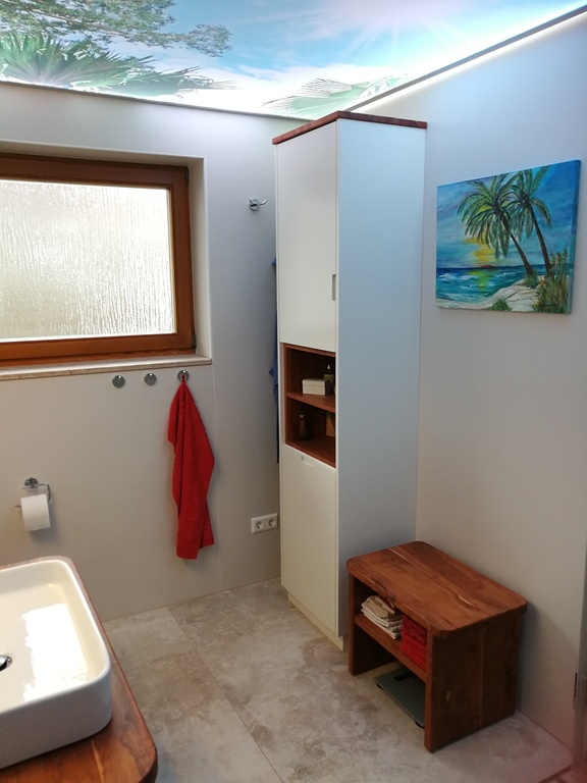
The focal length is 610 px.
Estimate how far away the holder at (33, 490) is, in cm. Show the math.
Edges: (15, 506), (49, 485)
Actual size ≈ 16.5 cm
Apparent size = sqrt((49 - 15)^2 + (506 - 485)^2) = 40 px
Distance from the camera = focal length * actual size / apparent size = 610 * 16.5 / 40 = 251.6 cm
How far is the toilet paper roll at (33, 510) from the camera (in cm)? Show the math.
Edges: (33, 494), (38, 530)
Actual size ≈ 15.2 cm
Apparent size = sqrt((38 - 33)^2 + (530 - 494)^2) = 36 px
Distance from the camera = focal length * actual size / apparent size = 610 * 15.2 / 36 = 257.6 cm
